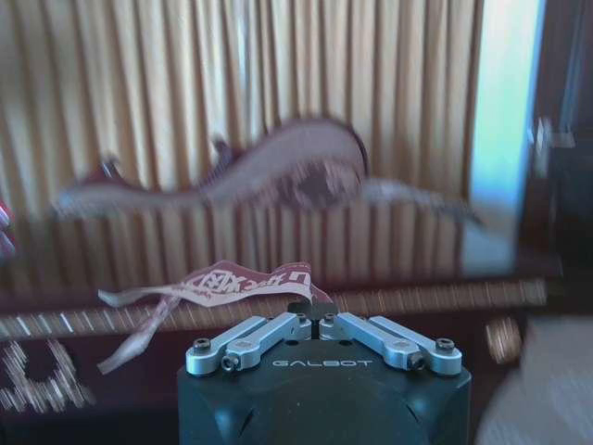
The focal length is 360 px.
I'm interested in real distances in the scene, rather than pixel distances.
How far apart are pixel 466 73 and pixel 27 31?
283.8 centimetres

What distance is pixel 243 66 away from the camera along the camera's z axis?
234.3 cm

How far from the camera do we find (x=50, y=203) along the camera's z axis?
95.43 inches

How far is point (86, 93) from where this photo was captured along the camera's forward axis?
7.496ft

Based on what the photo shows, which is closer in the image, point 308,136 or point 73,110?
point 308,136

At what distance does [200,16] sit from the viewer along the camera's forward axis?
2.25 meters

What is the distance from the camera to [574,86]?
164.3cm

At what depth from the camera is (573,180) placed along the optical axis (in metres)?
1.73

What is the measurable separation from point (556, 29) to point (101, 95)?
2495mm

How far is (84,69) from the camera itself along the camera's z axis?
2.25 metres

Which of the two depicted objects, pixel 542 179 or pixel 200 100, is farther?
pixel 200 100

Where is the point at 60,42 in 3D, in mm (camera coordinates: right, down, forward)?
(-1420, -1115, 2198)

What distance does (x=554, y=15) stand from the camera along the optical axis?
160.7cm

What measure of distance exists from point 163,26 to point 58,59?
676 millimetres

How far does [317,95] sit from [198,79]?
0.79 m

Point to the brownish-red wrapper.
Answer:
[214, 284]

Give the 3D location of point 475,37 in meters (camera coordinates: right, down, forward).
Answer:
(1.259, -1.288, 2.479)

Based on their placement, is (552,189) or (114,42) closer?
(552,189)
